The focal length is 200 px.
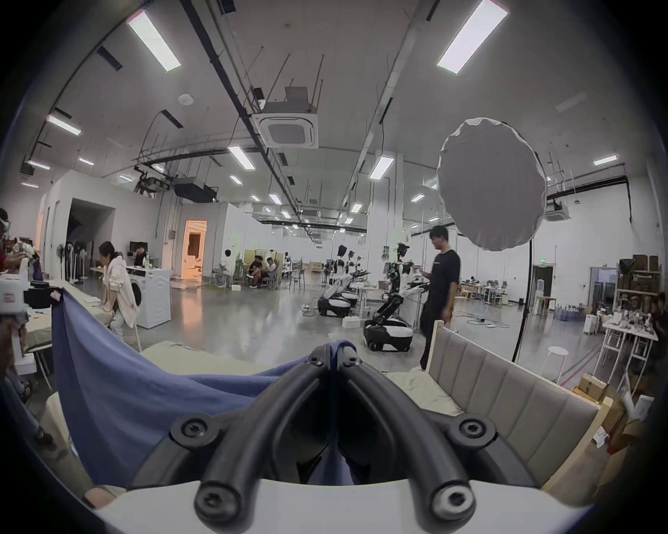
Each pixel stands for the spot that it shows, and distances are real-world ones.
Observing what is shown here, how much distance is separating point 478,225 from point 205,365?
197.1cm

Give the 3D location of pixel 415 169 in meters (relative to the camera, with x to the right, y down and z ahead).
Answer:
(3.219, -3.868, 6.791)

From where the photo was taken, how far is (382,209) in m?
6.41

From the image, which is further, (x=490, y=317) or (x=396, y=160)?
(x=396, y=160)

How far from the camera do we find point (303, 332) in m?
3.16

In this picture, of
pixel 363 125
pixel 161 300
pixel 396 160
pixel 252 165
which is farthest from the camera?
pixel 396 160

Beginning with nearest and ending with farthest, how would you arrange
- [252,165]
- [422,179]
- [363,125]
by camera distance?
[252,165] < [363,125] < [422,179]

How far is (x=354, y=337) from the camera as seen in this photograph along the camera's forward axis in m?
3.11

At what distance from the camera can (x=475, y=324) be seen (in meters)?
4.16

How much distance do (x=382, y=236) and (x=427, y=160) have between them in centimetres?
347.3

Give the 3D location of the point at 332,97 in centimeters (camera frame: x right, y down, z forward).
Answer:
(-4.7, -430.4, 379.7)

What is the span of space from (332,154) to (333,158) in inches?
9.37

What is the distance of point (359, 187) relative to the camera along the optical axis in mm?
7485

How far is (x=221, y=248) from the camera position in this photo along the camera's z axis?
6.67m

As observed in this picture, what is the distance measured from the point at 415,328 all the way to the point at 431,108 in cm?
520.2

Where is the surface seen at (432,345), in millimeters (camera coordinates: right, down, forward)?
(682, 536, 1196)

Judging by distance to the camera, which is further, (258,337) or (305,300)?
(305,300)

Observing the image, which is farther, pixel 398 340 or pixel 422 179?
pixel 422 179

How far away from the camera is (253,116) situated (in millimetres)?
2325

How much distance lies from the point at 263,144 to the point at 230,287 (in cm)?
451.1

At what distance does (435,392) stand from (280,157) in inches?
336.85

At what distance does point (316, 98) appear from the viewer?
3.88 m

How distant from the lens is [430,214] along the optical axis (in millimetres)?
9182
